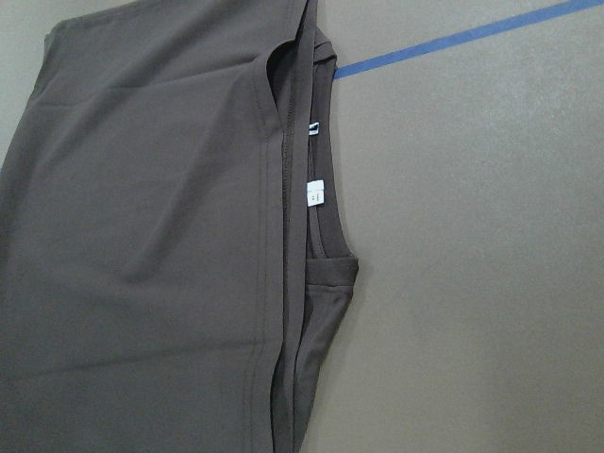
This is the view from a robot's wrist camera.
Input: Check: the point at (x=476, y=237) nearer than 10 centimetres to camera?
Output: No.
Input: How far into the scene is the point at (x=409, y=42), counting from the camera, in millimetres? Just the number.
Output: 327
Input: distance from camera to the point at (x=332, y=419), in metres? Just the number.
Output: 0.251
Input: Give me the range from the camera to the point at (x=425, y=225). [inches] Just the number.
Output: 10.7
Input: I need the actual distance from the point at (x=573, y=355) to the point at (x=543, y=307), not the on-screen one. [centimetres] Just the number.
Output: 2.7
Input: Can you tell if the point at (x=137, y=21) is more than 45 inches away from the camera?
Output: No.
